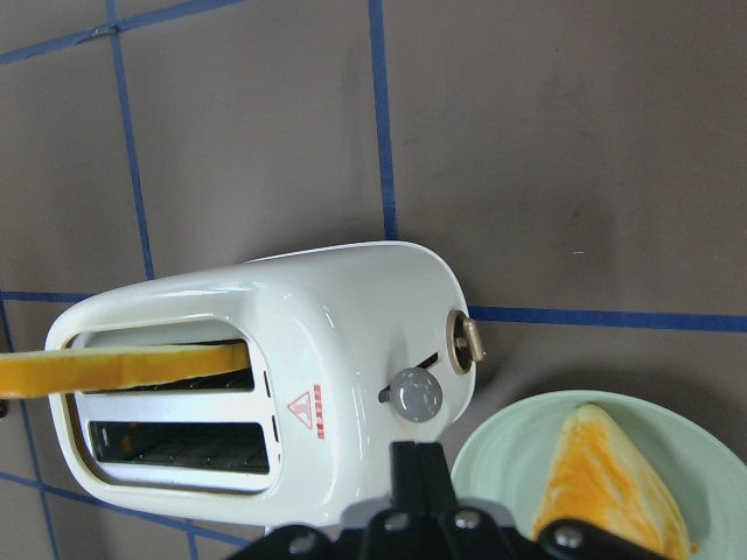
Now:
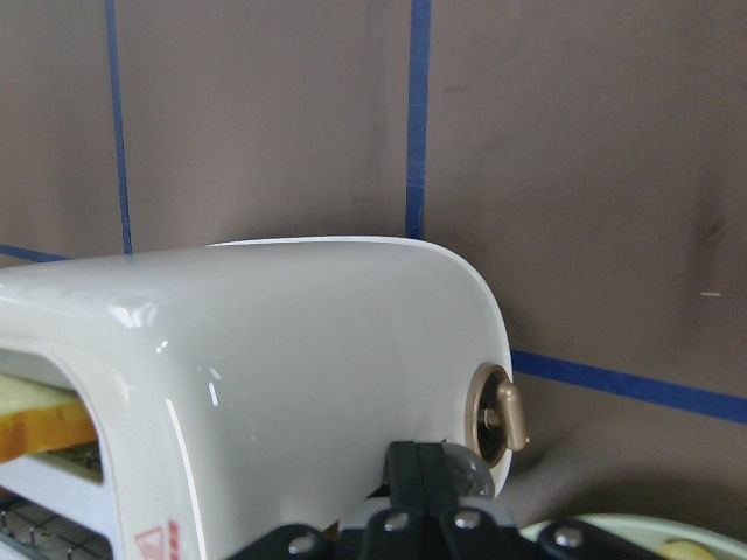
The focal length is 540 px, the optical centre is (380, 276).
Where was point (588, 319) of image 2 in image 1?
[512, 278]
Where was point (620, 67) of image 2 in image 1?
[511, 123]
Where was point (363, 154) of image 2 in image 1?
[349, 188]
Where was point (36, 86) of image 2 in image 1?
[47, 154]
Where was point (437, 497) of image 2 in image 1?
on the gripper
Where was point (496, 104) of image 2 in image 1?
[438, 149]
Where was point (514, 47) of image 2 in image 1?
[445, 113]
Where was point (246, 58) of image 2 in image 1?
[249, 126]
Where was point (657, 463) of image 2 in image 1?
[564, 361]
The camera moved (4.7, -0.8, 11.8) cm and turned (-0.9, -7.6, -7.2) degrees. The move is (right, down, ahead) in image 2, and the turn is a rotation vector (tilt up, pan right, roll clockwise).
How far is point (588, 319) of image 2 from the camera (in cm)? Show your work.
Same point in image 1: (512, 278)
Lens distortion: small
Without the rotation = (512, 278) rotated by (0.9, 7.6, 7.2) degrees = (590, 291)
Shift in y = 291 - 319 = -28 px
Pixels from centre = 291 - 276 = 15 px
Depth = (focal length * move down - pixels from centre * move ahead) / shift = (540 * (-0.8) - 15 * 11.8) / (-28) = (-432 - 177) / (-28) = -609 / (-28) = 21.8 cm
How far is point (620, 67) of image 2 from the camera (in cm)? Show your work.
Same point in image 1: (511, 123)
Lens distortion: small
Without the rotation = (511, 123) rotated by (0.9, 7.6, 7.2) degrees = (610, 130)
Shift in y = 130 - 67 = 63 px
Pixels from centre = 130 - 276 = -146 px
Depth = (focal length * move down - pixels from centre * move ahead) / shift = (540 * (-0.8) - (-146) * 11.8) / 63 = (-432 - (-1722.8)) / 63 = 1290.8 / 63 = 20.5 cm
